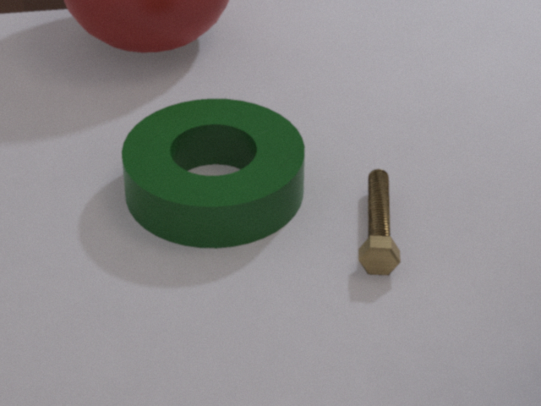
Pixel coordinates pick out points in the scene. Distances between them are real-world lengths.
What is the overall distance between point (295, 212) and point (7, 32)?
18.3 centimetres

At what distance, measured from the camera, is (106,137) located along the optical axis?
18.32 inches

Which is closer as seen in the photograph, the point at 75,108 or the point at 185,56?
the point at 75,108

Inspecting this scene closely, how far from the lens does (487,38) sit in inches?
20.75

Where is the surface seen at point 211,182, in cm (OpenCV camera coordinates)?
(-2.1, -0.7, 41.2)

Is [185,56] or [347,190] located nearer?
[347,190]

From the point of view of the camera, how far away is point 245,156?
44.3cm

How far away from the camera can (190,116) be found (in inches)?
17.47

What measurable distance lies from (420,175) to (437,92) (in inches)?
2.33

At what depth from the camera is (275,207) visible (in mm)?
412

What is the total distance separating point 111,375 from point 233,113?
0.409 feet

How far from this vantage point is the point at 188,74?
1.648ft

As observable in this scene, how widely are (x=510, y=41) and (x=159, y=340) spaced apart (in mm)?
237

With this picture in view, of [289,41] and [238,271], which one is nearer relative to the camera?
[238,271]

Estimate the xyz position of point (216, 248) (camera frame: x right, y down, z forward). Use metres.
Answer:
(-0.019, 0.016, 0.413)

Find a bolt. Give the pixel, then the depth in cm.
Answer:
[379,240], 39.7 cm

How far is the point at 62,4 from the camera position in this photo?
176.6cm

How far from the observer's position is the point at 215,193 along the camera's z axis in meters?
0.407
